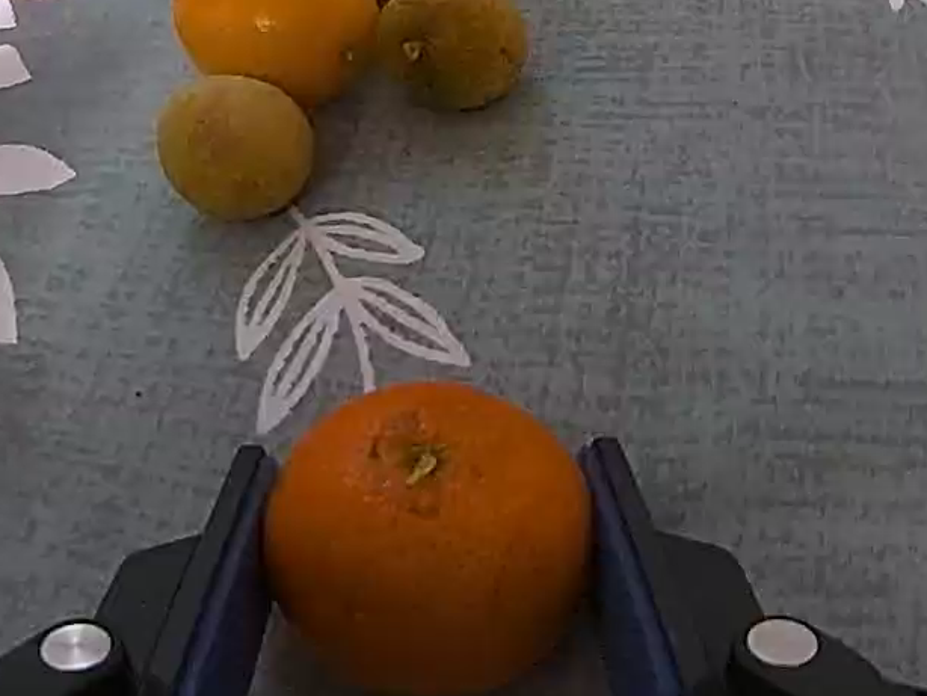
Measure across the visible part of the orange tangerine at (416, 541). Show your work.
Actual size ≈ 3.7 cm
Opposite edges: (264, 541), (591, 541)
Size in pixels = 591 − 264 = 327 px
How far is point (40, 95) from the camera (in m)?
0.211
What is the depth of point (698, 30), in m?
0.176
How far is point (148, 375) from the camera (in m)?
0.152
